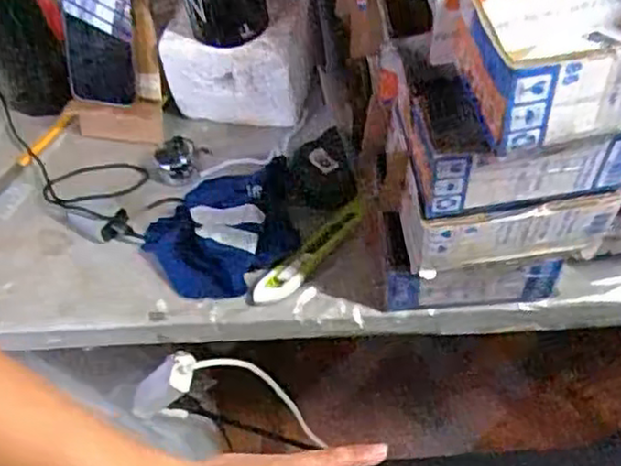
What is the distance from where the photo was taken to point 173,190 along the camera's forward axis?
30.37 inches

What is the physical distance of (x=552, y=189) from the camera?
1.698 ft

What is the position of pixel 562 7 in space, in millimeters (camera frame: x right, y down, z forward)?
(166, -148, 472)

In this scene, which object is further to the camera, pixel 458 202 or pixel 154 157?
pixel 154 157

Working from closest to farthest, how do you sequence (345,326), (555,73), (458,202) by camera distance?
(555,73), (458,202), (345,326)

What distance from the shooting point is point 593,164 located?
495 mm

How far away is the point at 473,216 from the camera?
21.11 inches

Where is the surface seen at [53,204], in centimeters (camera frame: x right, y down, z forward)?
(-27.9, -3.0, 76.7)

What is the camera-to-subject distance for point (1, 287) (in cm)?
72.1

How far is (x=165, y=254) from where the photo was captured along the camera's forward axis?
722mm

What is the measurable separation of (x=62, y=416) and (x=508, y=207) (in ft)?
1.13

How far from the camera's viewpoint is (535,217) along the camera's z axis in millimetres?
534

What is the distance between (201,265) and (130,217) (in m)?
0.11

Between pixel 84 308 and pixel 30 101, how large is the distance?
0.30 metres

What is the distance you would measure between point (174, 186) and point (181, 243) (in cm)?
8.9

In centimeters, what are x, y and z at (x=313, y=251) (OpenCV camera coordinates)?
(0.3, 2.0, 71.8)

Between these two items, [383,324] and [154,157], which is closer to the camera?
[383,324]

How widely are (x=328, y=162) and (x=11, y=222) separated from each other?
13.86 inches

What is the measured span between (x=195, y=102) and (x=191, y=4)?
0.388ft

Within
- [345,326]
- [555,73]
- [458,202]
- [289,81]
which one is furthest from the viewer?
[289,81]

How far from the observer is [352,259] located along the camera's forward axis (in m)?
0.69

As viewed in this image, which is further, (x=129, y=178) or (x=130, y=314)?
(x=129, y=178)

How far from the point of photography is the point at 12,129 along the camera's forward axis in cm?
85.5
